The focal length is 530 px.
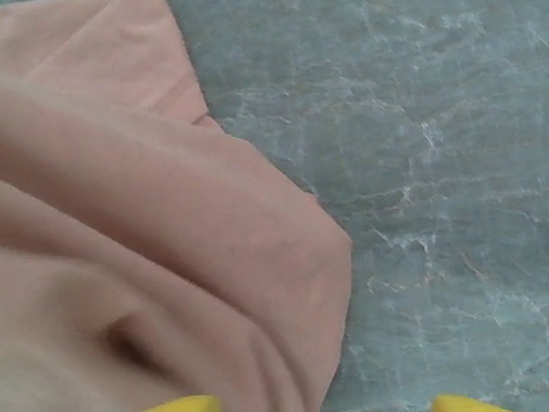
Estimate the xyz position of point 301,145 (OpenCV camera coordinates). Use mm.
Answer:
(17, -37, 325)

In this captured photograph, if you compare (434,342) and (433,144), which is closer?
(434,342)

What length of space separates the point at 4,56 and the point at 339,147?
0.236m

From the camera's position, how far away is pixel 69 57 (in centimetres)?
35.3

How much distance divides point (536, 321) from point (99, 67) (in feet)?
0.976

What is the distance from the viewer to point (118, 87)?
13.06 inches

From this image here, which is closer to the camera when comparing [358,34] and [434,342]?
[434,342]

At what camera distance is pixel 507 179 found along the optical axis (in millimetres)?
300

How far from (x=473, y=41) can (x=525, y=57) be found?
3.4cm

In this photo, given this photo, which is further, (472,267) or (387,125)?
(387,125)

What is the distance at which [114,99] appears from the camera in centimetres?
32.6

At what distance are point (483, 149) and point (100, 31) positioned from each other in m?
0.254

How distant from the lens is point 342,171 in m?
0.315

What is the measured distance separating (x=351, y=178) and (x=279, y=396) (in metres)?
0.135

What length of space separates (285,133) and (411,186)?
8.4cm

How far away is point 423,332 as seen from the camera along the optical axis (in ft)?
0.910

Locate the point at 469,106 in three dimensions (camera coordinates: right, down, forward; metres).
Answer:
(0.121, -0.062, 0.319)

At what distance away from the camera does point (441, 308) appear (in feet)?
0.919

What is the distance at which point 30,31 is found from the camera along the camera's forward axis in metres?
0.380

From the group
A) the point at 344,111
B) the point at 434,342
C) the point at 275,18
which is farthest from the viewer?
the point at 275,18

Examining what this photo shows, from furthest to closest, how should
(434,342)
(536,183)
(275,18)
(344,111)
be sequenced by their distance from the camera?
1. (275,18)
2. (344,111)
3. (536,183)
4. (434,342)

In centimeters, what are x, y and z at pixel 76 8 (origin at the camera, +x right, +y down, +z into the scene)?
(-13.4, -13.4, 37.7)

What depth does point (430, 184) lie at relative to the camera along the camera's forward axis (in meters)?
0.305
